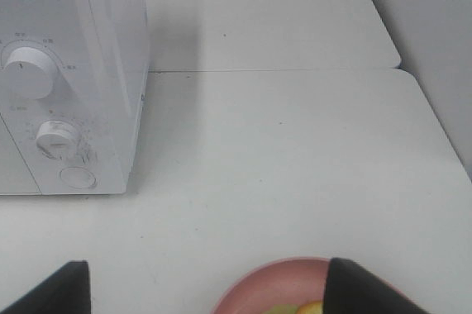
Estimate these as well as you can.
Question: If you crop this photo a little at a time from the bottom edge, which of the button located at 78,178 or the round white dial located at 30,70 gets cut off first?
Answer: The button.

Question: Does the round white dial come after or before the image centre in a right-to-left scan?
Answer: After.

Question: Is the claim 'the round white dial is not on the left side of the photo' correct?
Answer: No.

